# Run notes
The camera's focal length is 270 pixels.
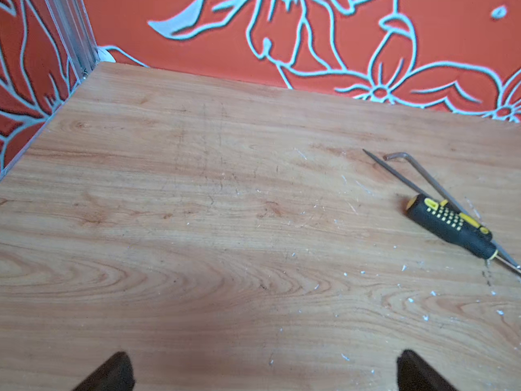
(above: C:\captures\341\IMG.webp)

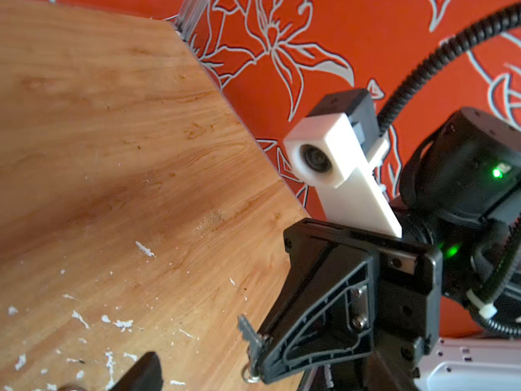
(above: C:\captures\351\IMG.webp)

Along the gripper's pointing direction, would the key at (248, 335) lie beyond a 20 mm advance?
Yes
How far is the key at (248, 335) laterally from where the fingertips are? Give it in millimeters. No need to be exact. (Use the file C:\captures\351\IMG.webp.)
6 to the left
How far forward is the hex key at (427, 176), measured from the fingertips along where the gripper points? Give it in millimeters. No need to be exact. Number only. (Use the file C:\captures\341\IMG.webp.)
278
